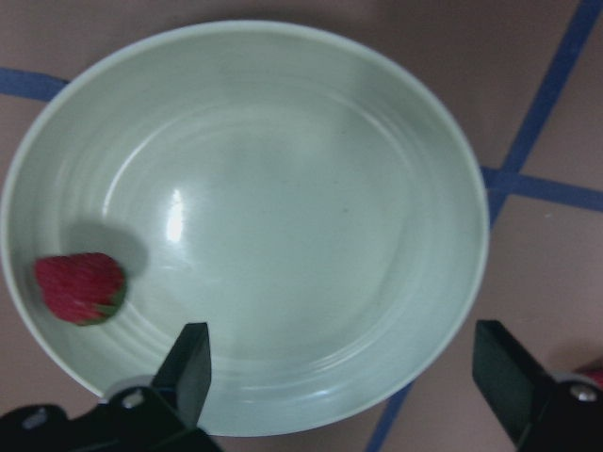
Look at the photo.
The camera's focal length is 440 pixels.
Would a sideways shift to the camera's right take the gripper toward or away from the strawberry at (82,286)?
away from
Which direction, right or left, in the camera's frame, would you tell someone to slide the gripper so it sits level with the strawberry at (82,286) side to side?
left
